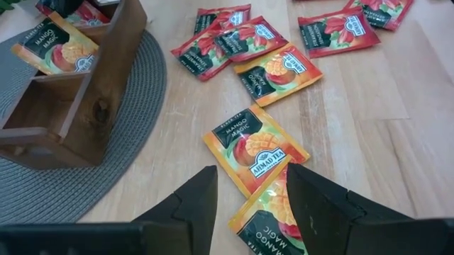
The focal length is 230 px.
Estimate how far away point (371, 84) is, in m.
0.224
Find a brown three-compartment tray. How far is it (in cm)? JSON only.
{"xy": [33, 145], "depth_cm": 19.0}
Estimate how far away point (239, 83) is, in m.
0.253
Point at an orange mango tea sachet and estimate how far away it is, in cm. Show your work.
Pixel: (250, 144)
Opposite edges: (225, 169), (282, 129)
Span in pixels = √((282 - 225)² + (169 - 129)²) = 70 px
Real span ≈ 6.4 cm
Distance from the camera = focal length × real span / span in pixels = 230 × 6.4 / 70 = 21.0 cm
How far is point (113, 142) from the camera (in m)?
0.238
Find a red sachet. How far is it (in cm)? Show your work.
Pixel: (338, 32)
Opposite edges: (303, 38), (369, 25)
Span in pixels = √((369 - 303)² + (38 - 25)²) = 67 px
Real span ≈ 7.4 cm
Distance from the camera = focal length × real span / span in pixels = 230 × 7.4 / 67 = 25.4 cm
